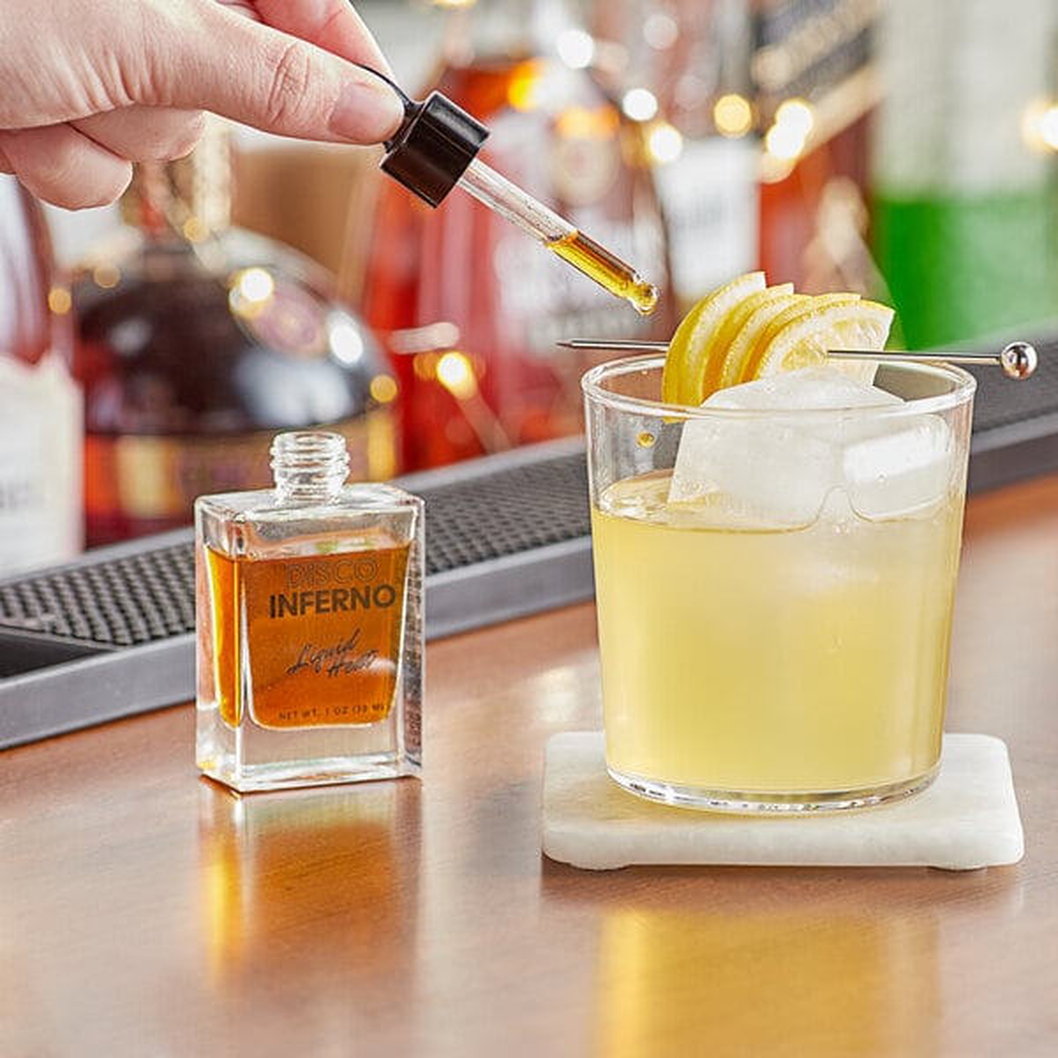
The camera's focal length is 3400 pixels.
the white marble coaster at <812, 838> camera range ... 71.2 cm
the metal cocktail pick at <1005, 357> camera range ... 70.9 cm
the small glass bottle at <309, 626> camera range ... 76.7 cm
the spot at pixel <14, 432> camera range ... 106.7 cm
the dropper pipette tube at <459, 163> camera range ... 74.3 cm
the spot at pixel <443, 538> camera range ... 95.2 cm
